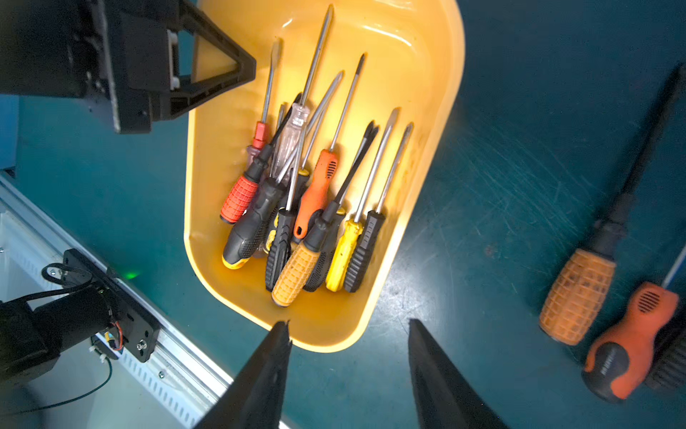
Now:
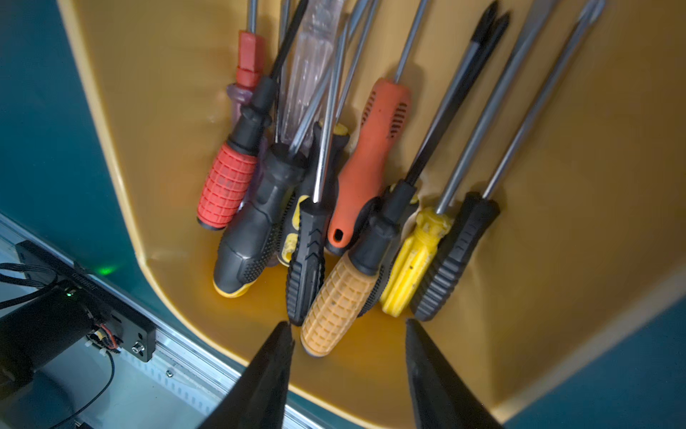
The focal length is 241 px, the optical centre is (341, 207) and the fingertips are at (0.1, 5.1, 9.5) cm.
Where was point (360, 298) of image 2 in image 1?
[307, 265]
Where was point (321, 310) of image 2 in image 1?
[285, 273]
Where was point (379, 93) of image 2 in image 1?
[322, 156]
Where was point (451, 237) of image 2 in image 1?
[362, 235]
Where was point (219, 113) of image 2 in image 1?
[240, 160]
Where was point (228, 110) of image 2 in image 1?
[245, 158]
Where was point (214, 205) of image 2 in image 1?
[231, 207]
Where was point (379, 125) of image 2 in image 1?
[321, 171]
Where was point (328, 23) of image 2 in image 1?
[299, 123]
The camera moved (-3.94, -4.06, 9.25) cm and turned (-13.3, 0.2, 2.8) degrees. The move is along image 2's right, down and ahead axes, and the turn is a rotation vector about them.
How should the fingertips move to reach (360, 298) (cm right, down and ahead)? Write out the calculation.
Match in image 1: (307, 265)
Lens distortion: small
Without the rotation = (307, 265) rotated by (13.3, -0.2, -2.8) degrees = (309, 210)
Disparity in y = 210 - 298 = -88 px
Pixels from centre = 210 - 207 = 3 px
Depth = (focal length · move down - pixels from centre · move ahead) / disparity = (241 · (-4.06) - 3 · 9.25) / (-88) = (-978.46 - 27.75) / (-88) = -1006.21 / (-88) = 11.4 cm
Right of the camera ≈ 0.9 cm
Down from the camera ≈ 4.1 cm
Offset = (right, down, depth) - fingertips = (0.9, 4.1, 11.4) - (0.1, 5.1, 9.5) = (0.8, -1.0, 1.9) cm
Between the fingers? no
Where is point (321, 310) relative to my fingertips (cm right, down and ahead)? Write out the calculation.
Match in image 1: (285, 273)
Lens distortion: small
Without the rotation = (285, 273) rotated by (13.3, -0.2, -2.8) degrees = (288, 218)
Disparity in y = 218 - 310 = -92 px
Pixels from centre = 218 - 207 = 11 px
Depth = (focal length · move down - pixels from centre · move ahead) / disparity = (241 · (-4.06) - 11 · 9.25) / (-92) = (-978.46 - 101.75) / (-92) = -1080.21 / (-92) = 11.7 cm
Right of the camera ≈ -1.0 cm
Down from the camera ≈ 4.7 cm
Offset = (right, down, depth) - fingertips = (-1.0, 4.7, 11.7) - (0.1, 5.1, 9.5) = (-1.1, -0.4, 2.2) cm
Between the fingers? no
